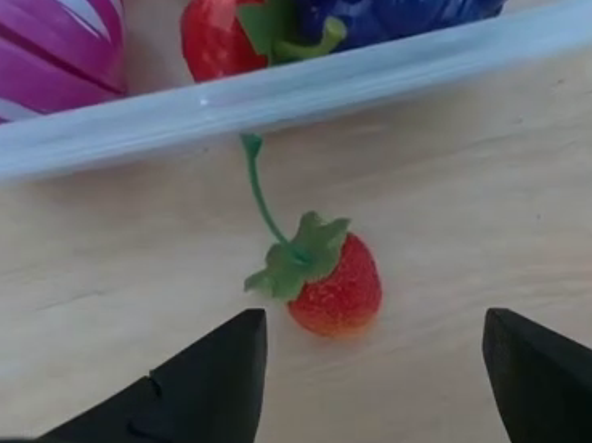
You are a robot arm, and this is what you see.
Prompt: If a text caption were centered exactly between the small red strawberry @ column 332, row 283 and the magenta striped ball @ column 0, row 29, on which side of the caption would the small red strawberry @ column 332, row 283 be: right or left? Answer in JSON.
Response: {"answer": "right"}

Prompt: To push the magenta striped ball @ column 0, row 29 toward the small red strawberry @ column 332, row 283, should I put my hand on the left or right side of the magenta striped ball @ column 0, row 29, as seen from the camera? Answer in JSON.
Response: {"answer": "left"}

